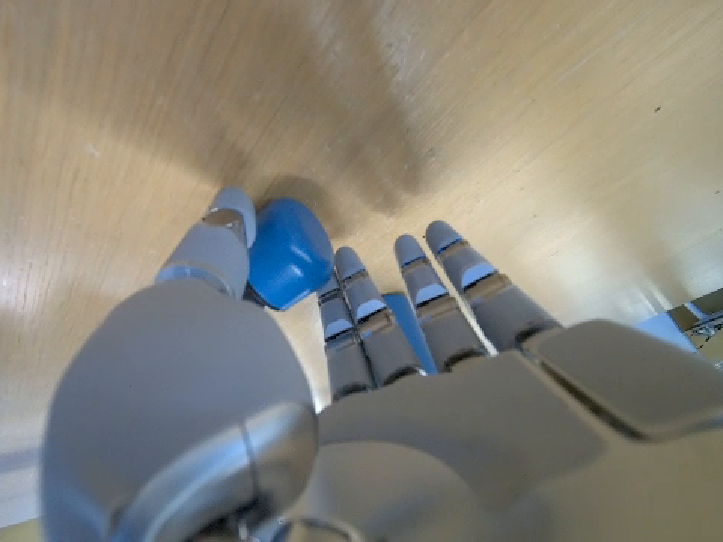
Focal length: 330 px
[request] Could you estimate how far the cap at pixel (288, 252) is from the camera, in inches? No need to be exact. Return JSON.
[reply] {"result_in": 5}
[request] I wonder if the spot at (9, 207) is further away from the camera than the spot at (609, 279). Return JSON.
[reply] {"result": false}
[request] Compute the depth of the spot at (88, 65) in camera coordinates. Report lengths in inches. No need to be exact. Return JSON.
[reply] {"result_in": 3}
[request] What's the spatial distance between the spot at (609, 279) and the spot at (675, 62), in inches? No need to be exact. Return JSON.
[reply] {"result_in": 16}
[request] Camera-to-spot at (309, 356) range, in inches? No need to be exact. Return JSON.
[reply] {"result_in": 14}
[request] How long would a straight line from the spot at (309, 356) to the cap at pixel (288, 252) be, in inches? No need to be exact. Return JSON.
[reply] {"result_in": 10}
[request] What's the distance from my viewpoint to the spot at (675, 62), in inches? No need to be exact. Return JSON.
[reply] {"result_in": 7}
